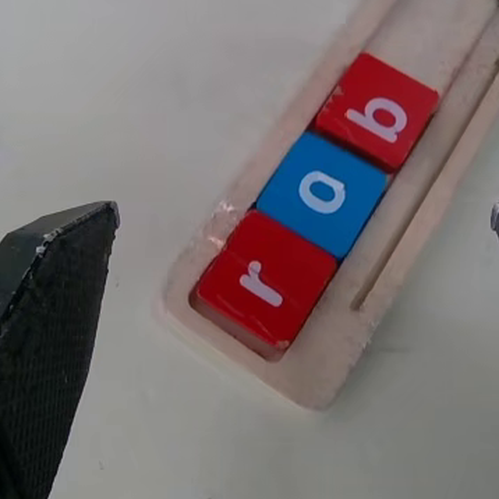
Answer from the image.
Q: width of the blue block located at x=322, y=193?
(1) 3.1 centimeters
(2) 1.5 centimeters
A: (1) 3.1 centimeters
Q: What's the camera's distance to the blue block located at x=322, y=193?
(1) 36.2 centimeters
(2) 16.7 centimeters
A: (2) 16.7 centimeters
